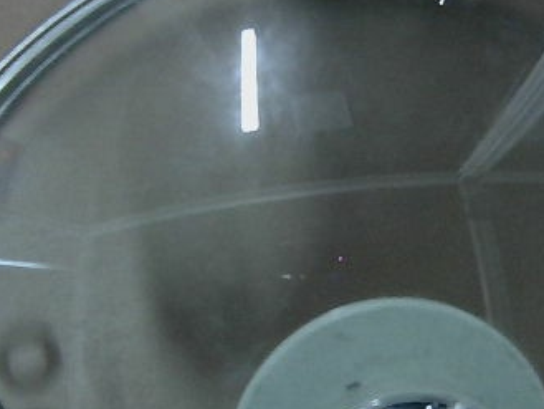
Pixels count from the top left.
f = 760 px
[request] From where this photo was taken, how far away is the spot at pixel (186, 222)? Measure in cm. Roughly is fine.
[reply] The spot at pixel (186, 222) sits about 20 centimeters away.
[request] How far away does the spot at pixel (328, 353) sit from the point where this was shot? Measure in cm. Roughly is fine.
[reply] About 15 centimeters.
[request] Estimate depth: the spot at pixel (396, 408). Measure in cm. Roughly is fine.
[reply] Looks like 14 centimeters.
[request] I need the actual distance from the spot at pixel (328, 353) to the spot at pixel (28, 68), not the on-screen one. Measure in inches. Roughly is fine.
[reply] That's roughly 4 inches.
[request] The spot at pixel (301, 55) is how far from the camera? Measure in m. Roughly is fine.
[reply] The depth is 0.19 meters.
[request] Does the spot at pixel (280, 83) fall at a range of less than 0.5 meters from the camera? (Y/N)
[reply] Y.
